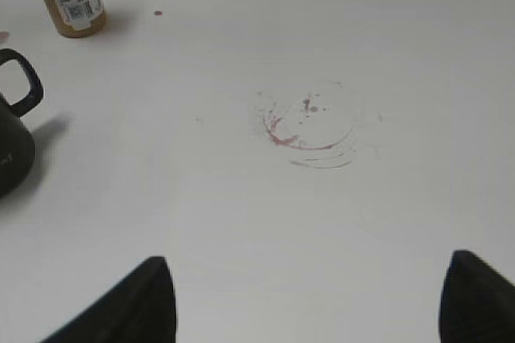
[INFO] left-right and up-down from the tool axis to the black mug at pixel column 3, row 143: 21.9 cm to the left, then 5.6 cm down
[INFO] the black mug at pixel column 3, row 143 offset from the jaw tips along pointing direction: 26.7 cm
